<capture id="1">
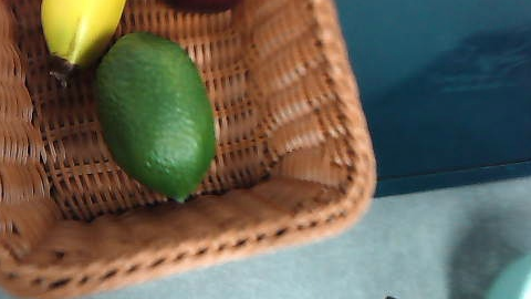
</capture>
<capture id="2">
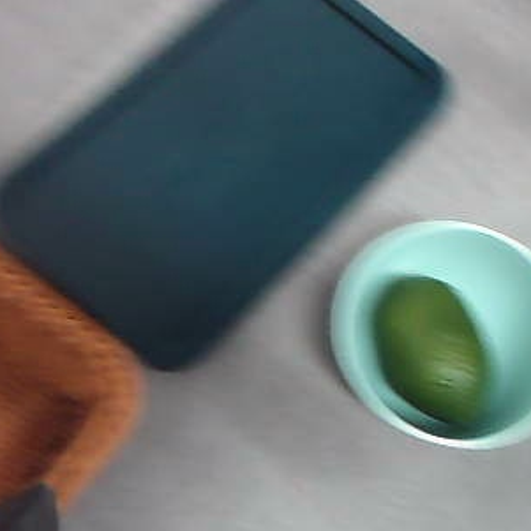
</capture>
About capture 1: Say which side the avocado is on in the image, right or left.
Left.

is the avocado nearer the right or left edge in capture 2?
Right.

